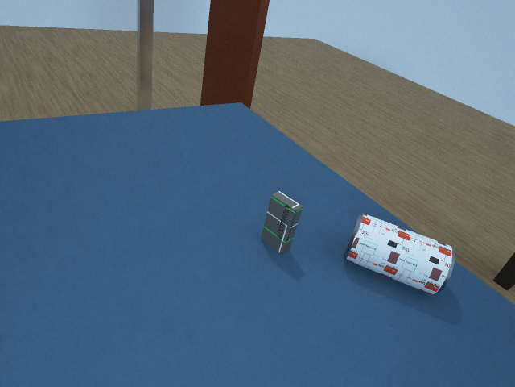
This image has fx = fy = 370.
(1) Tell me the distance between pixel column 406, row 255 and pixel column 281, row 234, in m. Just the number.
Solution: 0.154
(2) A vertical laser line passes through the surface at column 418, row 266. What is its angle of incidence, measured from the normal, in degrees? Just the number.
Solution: 64
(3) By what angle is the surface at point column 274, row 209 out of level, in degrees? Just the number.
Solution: 90
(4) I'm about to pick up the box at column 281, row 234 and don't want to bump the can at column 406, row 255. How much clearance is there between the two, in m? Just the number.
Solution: 0.068
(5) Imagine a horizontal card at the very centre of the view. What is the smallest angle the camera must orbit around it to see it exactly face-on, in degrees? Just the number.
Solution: 56
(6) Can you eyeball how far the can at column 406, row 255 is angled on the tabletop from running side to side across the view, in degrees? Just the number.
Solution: 23
